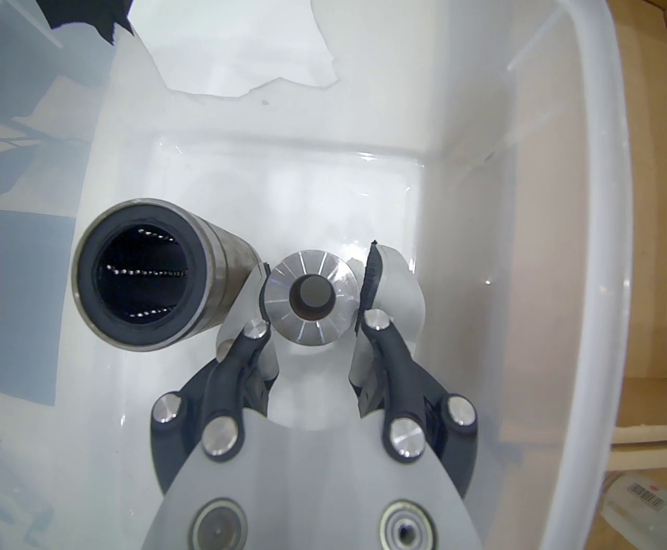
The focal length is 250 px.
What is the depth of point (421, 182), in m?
0.15
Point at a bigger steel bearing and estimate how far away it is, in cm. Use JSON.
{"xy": [214, 253], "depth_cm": 8.3}
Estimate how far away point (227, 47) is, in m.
0.16
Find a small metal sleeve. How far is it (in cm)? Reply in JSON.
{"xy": [292, 319], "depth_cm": 9.7}
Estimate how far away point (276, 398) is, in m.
0.15
